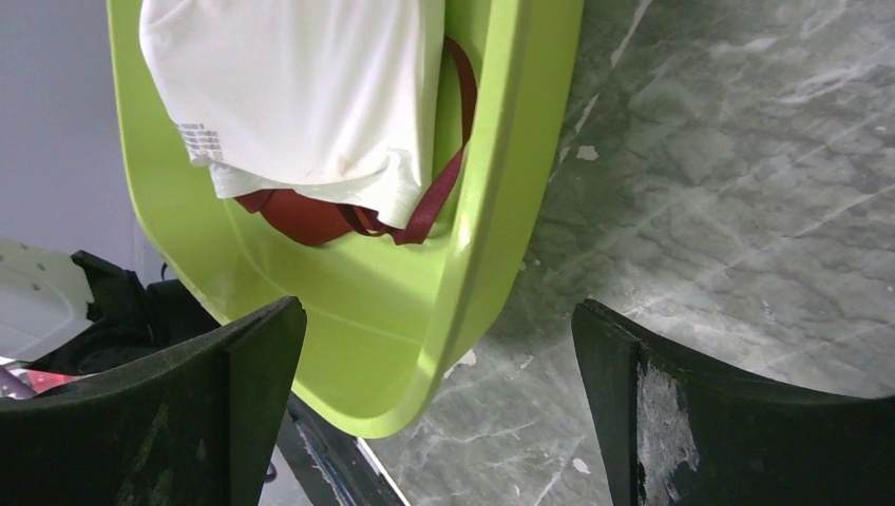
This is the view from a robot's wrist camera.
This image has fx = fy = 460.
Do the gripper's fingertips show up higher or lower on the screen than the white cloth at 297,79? Lower.
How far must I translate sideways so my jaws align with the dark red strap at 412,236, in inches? 0.7 inches left.
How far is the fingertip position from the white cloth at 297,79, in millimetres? About 151 millimetres.
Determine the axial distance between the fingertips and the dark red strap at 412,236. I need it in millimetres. About 77 millimetres.
